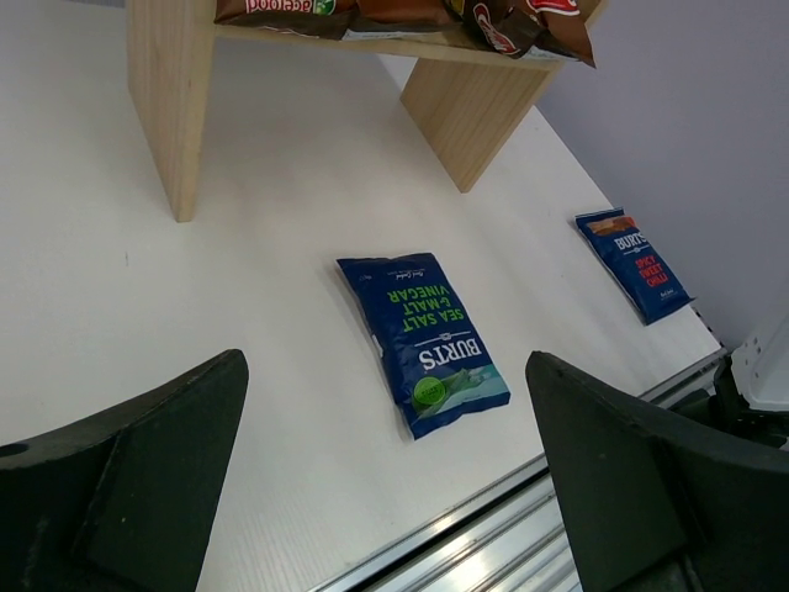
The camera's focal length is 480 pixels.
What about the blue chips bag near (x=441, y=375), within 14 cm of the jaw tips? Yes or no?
no
